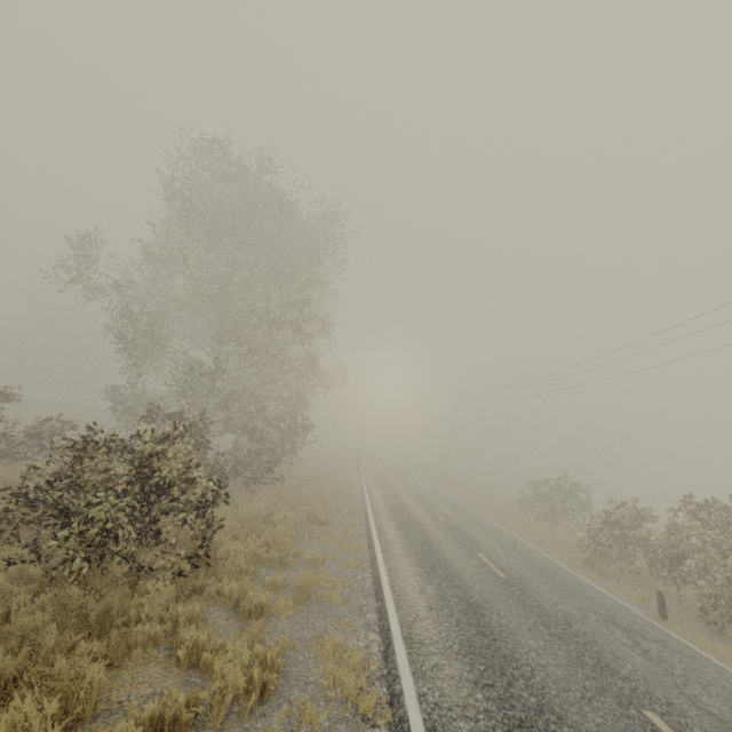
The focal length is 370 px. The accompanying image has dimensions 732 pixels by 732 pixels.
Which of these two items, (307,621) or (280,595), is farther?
(280,595)

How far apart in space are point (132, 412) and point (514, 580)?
2132cm

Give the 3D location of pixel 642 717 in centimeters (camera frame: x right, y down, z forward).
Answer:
(399, 508, 529)

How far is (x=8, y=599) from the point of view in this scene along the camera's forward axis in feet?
17.0

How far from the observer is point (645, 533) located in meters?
13.6

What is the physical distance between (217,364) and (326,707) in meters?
19.6

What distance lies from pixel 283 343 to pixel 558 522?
2034 centimetres

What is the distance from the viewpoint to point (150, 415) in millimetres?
12695

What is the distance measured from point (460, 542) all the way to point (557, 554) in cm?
531

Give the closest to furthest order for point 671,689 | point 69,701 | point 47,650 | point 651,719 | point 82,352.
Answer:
point 69,701
point 47,650
point 651,719
point 671,689
point 82,352

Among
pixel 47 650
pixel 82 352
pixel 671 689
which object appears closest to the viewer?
pixel 47 650

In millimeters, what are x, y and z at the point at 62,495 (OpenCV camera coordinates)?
(-5805, 2481, 6996)

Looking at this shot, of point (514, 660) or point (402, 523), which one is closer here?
point (514, 660)

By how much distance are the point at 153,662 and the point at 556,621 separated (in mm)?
7962

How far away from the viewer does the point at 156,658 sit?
202 inches

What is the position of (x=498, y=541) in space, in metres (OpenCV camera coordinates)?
(5.57, 7.40, 15.43)

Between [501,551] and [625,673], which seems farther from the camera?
[501,551]

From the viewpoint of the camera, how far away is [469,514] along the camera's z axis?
2164cm

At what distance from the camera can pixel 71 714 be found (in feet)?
12.9

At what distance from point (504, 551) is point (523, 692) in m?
9.12
